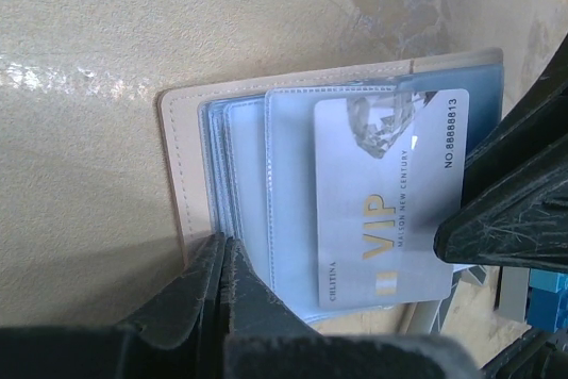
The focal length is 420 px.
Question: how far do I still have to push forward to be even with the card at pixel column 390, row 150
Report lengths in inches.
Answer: around 0.9 in

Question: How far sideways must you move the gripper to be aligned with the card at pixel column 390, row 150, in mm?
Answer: 59 mm right

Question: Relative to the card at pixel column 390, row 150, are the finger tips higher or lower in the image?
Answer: lower

